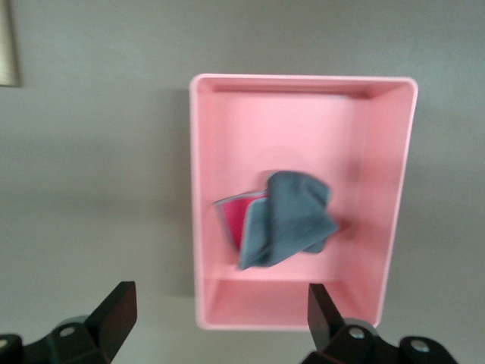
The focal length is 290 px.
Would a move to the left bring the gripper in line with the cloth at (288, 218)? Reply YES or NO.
NO

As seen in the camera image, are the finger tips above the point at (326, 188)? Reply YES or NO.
NO

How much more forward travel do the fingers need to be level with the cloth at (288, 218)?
about 0.249 meters

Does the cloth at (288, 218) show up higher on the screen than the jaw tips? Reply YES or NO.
YES

